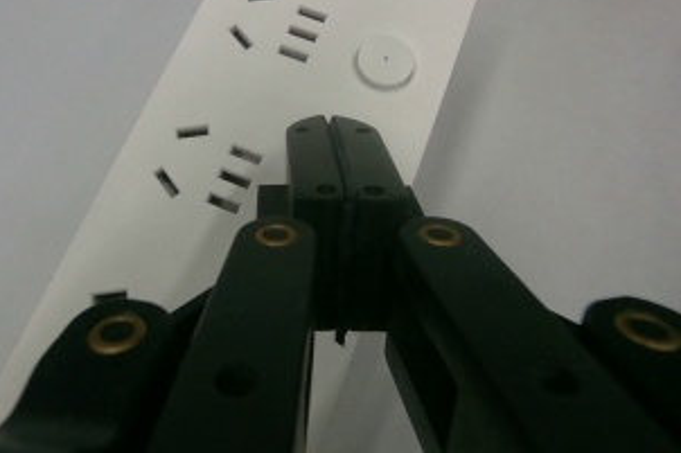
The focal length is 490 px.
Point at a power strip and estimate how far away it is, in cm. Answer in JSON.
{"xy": [323, 34], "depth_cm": 12.8}
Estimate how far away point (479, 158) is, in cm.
15.0
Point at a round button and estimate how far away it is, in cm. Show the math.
Position in the image: (384, 55)
Opposite edges: (357, 63), (413, 63)
Size in pixels = 413 - 357 = 56 px
Real size ≈ 1.4 cm
Distance from the camera = focal length * real size / size in pixels = 490 * 1.4 / 56 = 12.2 cm
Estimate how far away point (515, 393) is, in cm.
4.8
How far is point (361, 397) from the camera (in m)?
0.13
